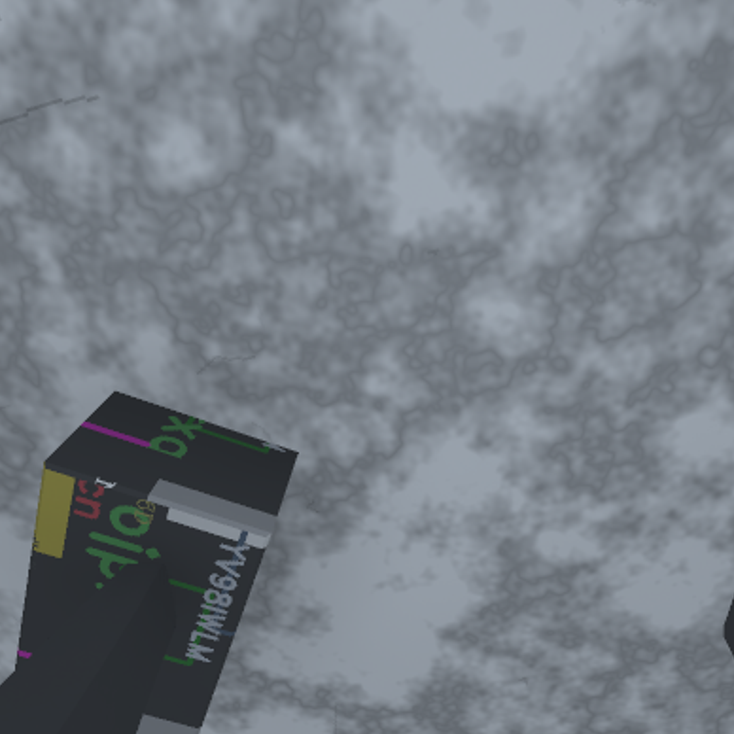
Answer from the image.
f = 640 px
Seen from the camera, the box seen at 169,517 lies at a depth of 12 centimeters.
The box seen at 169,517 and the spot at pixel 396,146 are 8 centimeters apart.
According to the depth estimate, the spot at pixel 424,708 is 18 centimeters from the camera.
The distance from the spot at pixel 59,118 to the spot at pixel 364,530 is 11 centimeters.
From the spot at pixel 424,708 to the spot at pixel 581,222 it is 14 centimeters.
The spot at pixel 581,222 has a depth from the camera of 12 centimeters.
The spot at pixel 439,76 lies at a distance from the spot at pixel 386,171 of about 2 centimeters.
